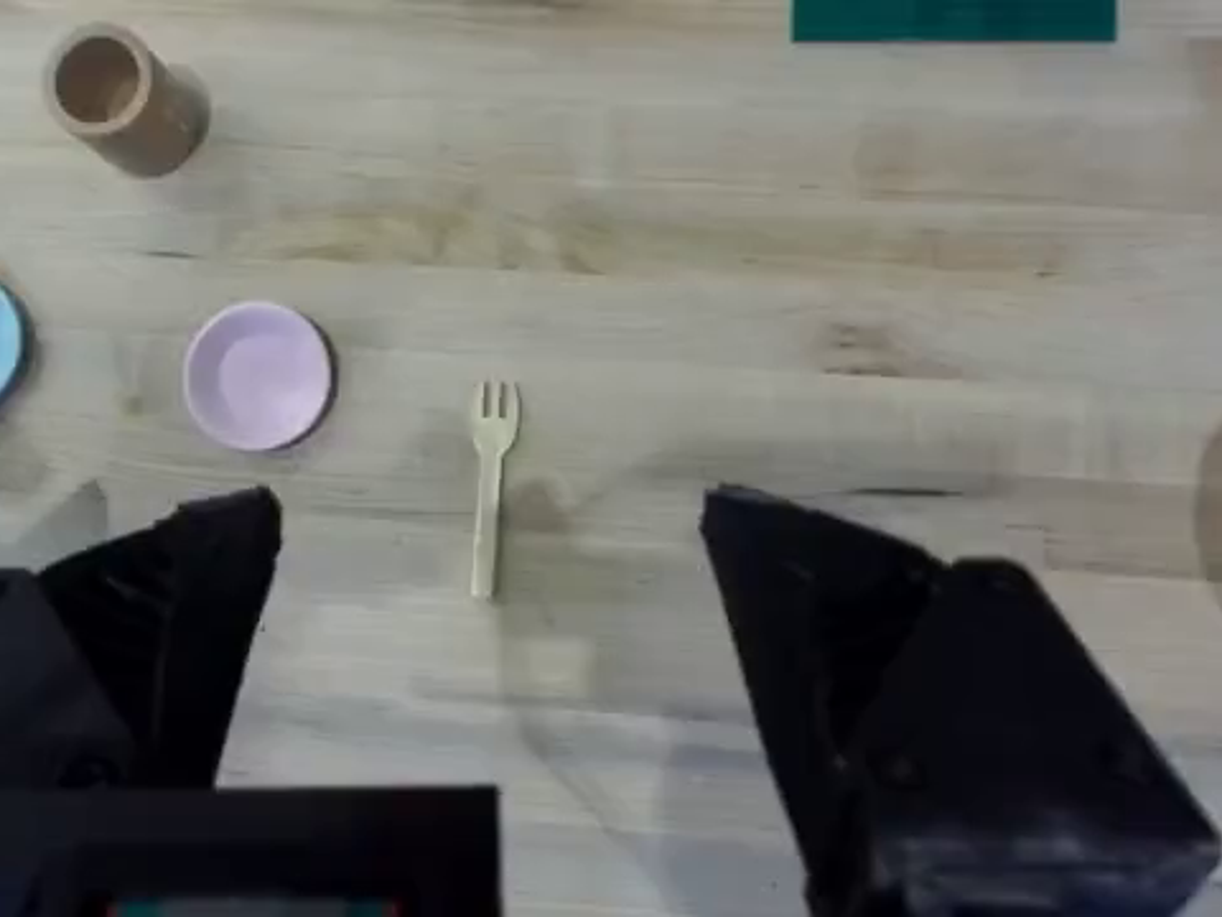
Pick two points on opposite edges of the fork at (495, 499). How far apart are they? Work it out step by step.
Real size ≈ 10.2 cm
Edge pixels: (495, 383), (495, 579)
Size in the image = 579 − 383 = 196 px
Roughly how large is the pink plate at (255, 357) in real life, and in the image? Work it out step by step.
Real size ≈ 7.9 cm
Edge pixels: (258, 301), (258, 449)
Size in the image = 449 − 301 = 148 px
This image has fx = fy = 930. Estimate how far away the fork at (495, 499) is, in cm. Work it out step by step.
Distance from the camera = focal length × real size ÷ size in the image = 930 × 10.2 ÷ 196 = 48.4 cm
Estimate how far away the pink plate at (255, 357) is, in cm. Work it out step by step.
Distance from the camera = focal length × real size ÷ size in the image = 930 × 7.9 ÷ 148 = 49.6 cm
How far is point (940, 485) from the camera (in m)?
0.47
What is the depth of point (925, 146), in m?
0.48
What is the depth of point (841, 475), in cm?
47.0
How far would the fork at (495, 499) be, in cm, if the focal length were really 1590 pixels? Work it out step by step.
Distance from the camera = focal length × real size ÷ size in the image = 1590 × 10.2 ÷ 196 = 82.7 cm
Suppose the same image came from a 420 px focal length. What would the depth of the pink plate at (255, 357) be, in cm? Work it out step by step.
Distance from the camera = focal length × real size ÷ size in the image = 420 × 7.9 ÷ 148 = 22.4 cm
